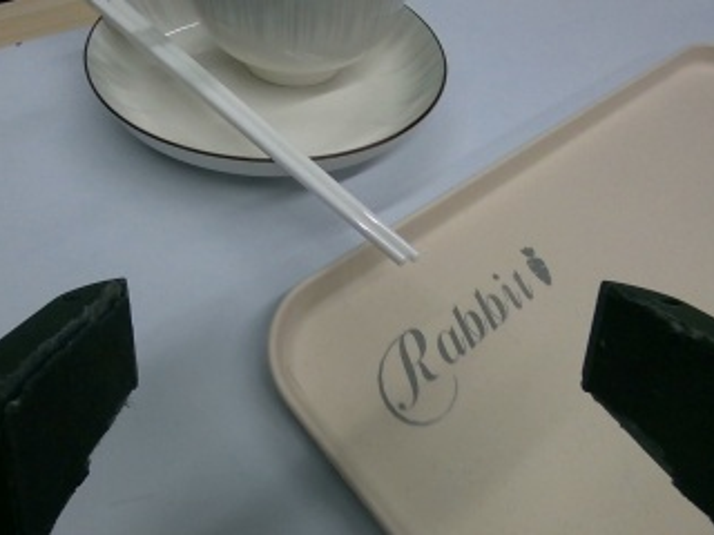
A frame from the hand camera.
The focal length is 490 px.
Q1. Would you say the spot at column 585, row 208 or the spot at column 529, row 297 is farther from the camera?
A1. spot at column 585, row 208

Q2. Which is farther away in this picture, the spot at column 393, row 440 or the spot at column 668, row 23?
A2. spot at column 668, row 23

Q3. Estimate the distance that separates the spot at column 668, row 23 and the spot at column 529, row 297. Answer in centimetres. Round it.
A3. 31

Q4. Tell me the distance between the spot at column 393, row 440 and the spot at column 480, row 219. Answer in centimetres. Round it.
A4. 12

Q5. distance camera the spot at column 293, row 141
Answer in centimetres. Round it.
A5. 24

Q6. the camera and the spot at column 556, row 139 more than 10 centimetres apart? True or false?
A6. True.

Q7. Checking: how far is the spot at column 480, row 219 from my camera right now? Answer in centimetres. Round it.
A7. 24

